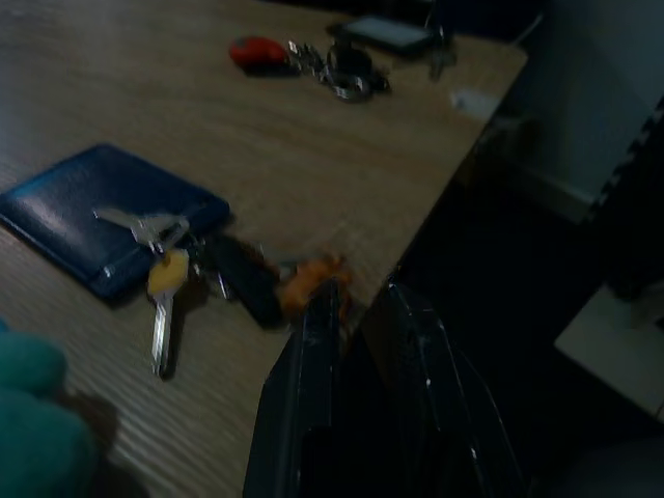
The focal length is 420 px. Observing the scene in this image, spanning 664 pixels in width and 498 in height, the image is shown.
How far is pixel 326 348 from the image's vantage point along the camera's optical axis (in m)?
0.081

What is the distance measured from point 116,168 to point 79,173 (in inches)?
0.79

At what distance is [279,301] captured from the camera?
0.168m

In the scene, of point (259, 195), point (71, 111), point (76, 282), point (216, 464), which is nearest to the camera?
point (216, 464)

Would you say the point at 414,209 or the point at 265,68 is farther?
the point at 265,68

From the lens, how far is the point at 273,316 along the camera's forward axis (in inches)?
6.49

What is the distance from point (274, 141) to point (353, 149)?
0.172ft

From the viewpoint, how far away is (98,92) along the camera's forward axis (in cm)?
33.0

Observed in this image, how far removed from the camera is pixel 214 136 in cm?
27.9

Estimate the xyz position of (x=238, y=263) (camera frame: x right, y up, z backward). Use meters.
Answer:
(-0.041, -0.005, -0.179)

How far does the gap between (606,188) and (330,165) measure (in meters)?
1.206

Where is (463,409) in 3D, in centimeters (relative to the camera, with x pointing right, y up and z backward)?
(2.2, -2.7, -7.0)

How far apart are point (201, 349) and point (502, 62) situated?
14.47 inches

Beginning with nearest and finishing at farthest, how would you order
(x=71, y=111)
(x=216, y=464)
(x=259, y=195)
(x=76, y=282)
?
1. (x=216, y=464)
2. (x=76, y=282)
3. (x=259, y=195)
4. (x=71, y=111)

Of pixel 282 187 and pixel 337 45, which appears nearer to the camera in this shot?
pixel 282 187

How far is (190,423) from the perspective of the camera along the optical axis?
13.4cm

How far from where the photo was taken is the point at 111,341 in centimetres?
15.7

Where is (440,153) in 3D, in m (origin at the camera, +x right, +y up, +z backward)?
(0.067, 0.061, -0.263)

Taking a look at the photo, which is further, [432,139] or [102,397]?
[432,139]

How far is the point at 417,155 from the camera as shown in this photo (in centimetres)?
26.1

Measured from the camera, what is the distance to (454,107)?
0.312 meters

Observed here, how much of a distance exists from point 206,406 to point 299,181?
0.140m

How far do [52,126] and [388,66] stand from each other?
0.270 m
